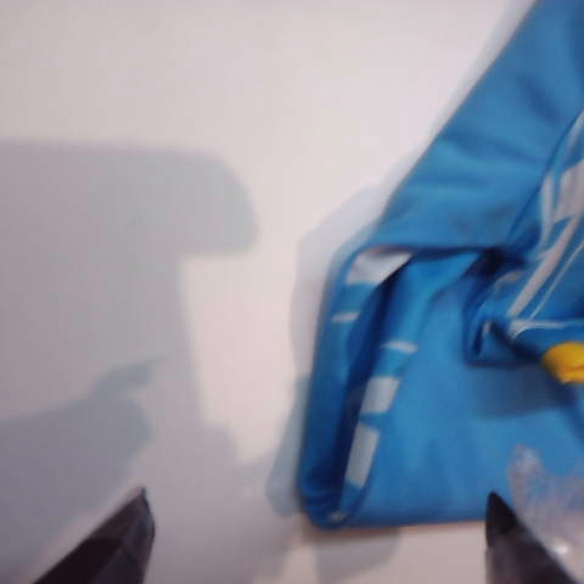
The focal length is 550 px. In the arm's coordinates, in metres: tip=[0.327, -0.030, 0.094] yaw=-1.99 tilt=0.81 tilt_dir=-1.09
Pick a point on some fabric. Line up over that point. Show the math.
Fabric: pixel (552, 256)
Where the gripper would land: (198, 447)
Error right in the image ≈ 0.119 m
Error up in the image ≈ 0.063 m
Image right, in the arm's axes = (cos(yaw), sin(yaw)) = (cos(-1.99), sin(-1.99)) = (-0.407, -0.913)
Image up, in the arm's axes = (-sin(yaw), cos(yaw)) = (0.913, -0.407)
Move = error right × image right + error up × image up = 0.119 × (-0.407, -0.913) + 0.063 × (0.913, -0.407) = (0.009, -0.134) m
Target = tip + move = (0.327, -0.030) + (0.009, -0.134) = (0.336, -0.164) m
Distance to move = √(0.009² + (-0.134)²) = 0.134 m
Already lined up (within 0.02 m)? 0.134 ≥ 0.02, so no
